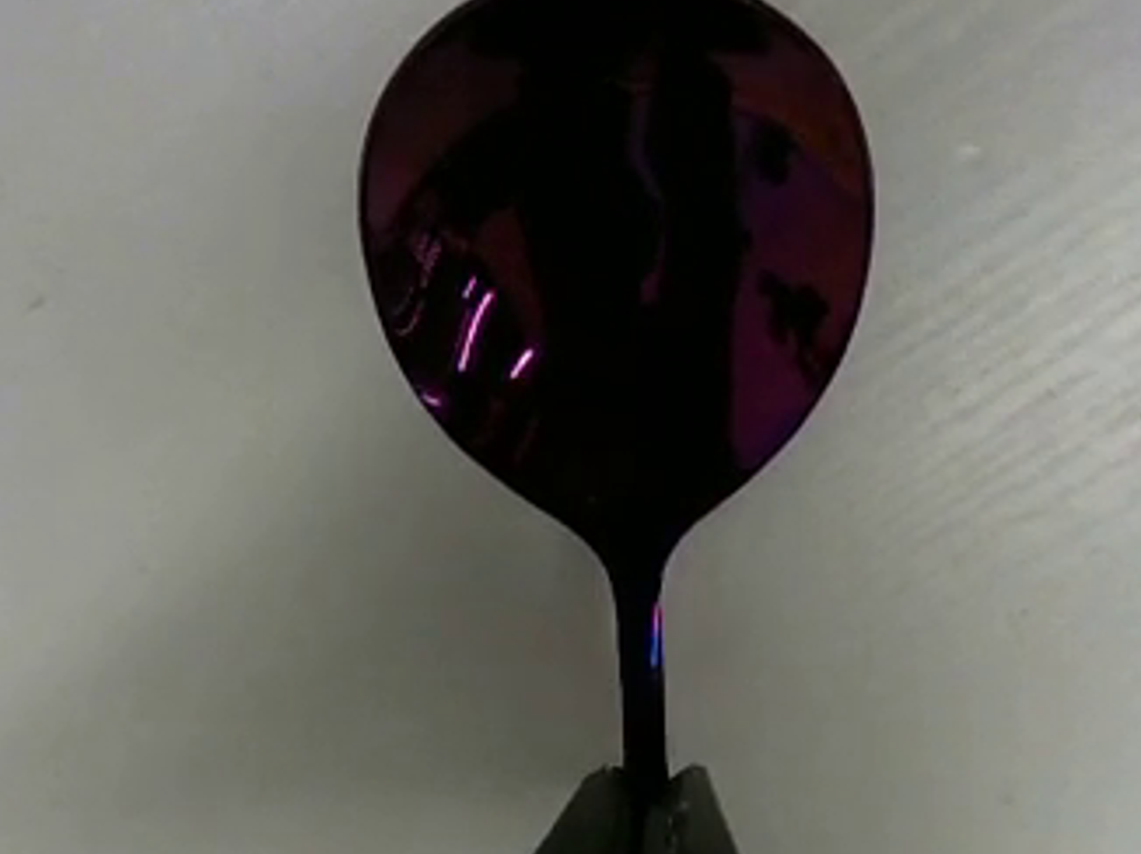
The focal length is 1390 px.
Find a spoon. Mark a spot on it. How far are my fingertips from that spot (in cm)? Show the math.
Where the fingertips would meet: at (651, 798), depth ≈ 14.9 cm
Spoon: at (617, 222), depth ≈ 11.2 cm
Ahead = object depth - fingertip depth = 11.2 - 14.9 = -3.7 cm
Right of the fingertips ≈ -0.1 cm
Down from the fingertips ≈ -5.1 cm
Straight-line distance = √(ahead² + right² + down²) = √((-3.7)² + (-0.1)² + (-5.1)²) = 6.3 cm
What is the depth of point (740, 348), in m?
0.12
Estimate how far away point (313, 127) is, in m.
0.12
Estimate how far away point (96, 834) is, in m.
0.16
